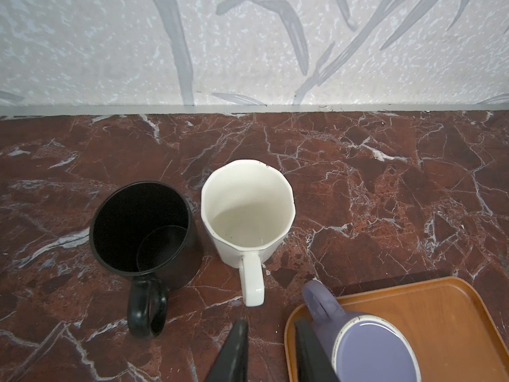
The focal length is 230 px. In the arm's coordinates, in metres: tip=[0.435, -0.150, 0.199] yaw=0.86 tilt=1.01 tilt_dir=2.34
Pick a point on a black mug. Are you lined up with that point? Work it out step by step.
Black mug: at (140, 230)
Spot straight below the gripper: (244, 342)
Gap right in the image ≈ -0.126 m
Gap up in the image ≈ 0.103 m
Image right, in the arm's axes = (cos(yaw), sin(yaw)) = (cos(0.86), sin(0.86)) = (0.652, 0.758)
Image up, in the arm's axes = (-sin(yaw), cos(yaw)) = (-0.758, 0.652)
Move = gap right · image right + gap up · image up = -0.126 · (0.652, 0.758) + 0.103 · (-0.758, 0.652) = (-0.160, -0.028) m
Target = tip + move = (0.435, -0.150) + (-0.160, -0.028) = (0.275, -0.178) m
Distance to move = √((-0.160)² + (-0.028)²) = 0.162 m
Lined up (within 0.02 m)? 0.162 ≥ 0.02, so no
